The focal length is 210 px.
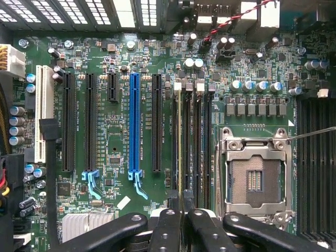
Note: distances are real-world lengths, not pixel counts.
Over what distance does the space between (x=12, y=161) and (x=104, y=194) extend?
0.083 m

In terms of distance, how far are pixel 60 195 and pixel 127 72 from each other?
0.437 ft

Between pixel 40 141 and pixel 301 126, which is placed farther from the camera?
pixel 301 126

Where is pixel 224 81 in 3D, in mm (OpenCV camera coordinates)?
(56, -46, 203)

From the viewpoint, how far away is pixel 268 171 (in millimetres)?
201

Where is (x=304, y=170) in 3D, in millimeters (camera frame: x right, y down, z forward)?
(137, 42, 204)

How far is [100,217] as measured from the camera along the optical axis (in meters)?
0.190

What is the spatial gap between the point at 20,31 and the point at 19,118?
0.083 metres

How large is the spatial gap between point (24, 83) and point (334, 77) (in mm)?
307

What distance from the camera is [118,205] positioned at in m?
0.196

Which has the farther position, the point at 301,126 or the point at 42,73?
the point at 301,126

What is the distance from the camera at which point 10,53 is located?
0.565 feet

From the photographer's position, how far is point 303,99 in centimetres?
20.3

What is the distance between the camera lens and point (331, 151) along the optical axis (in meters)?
0.206

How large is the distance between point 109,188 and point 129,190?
0.059 ft

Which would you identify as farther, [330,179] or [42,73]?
[330,179]

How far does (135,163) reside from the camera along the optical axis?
0.189m

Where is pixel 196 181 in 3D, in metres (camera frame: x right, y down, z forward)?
(0.027, 0.050, 0.197)

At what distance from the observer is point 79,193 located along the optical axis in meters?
0.194

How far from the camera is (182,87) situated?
190 millimetres

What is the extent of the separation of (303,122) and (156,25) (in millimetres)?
171
